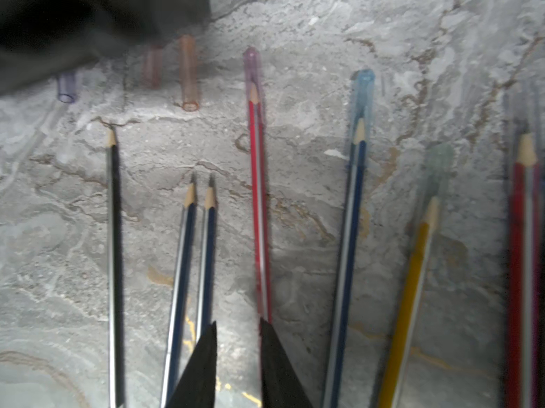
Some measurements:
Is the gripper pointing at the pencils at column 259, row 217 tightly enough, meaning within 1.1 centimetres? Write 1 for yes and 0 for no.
0

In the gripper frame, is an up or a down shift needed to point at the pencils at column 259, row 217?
up

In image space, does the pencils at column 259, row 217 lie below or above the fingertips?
above

